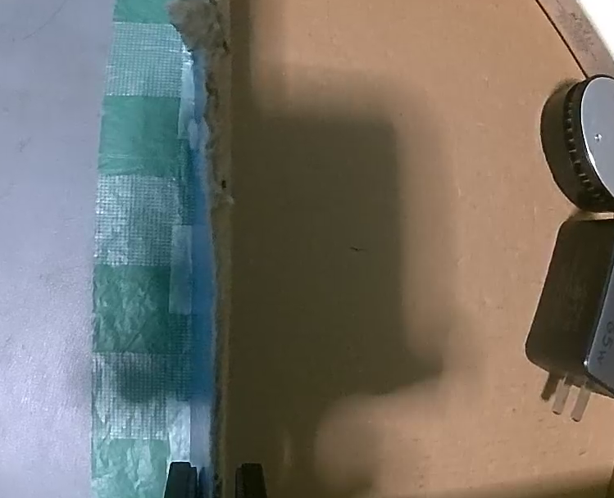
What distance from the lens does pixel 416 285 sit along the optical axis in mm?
185

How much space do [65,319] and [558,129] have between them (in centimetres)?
20.8

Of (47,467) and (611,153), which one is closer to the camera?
(47,467)

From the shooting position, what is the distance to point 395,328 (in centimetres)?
18.2

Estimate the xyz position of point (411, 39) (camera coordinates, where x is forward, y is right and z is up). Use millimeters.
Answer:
(192, 45, 86)

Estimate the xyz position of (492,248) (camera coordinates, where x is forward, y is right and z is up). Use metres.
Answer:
(0.196, 0.075, 0.003)

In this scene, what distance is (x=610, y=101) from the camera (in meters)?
0.187

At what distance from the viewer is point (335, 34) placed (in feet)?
0.599

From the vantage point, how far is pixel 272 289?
17.0 cm

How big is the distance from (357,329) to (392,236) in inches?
1.43

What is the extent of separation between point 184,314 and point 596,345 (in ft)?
0.493

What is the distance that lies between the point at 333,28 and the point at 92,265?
0.412 feet

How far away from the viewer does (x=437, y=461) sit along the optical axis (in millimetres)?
185

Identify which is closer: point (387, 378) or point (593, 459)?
point (387, 378)

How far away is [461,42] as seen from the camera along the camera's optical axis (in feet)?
0.652

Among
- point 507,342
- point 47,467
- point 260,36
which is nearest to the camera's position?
point 47,467

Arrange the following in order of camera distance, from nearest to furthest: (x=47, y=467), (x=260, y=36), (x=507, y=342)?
(x=47, y=467), (x=260, y=36), (x=507, y=342)

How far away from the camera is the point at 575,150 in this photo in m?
0.186

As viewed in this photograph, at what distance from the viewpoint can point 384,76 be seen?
18.7 cm

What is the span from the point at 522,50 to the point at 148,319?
20.1 cm

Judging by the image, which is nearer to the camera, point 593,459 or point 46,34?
point 46,34

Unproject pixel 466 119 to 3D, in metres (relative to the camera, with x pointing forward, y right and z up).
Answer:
(0.196, 0.066, 0.054)

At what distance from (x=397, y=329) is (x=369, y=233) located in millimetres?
36
